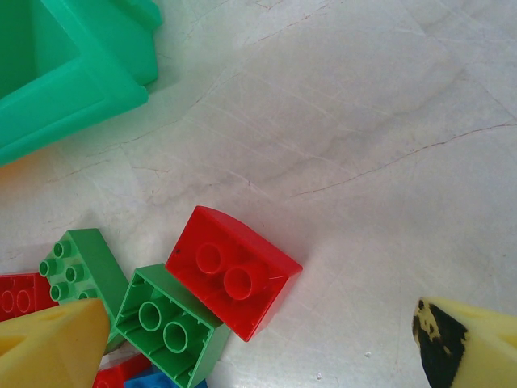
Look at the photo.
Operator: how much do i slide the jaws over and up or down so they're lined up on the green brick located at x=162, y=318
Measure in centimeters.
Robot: left 4.2 centimetres, down 3.7 centimetres
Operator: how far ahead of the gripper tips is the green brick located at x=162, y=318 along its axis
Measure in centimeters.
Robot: 3.2 centimetres
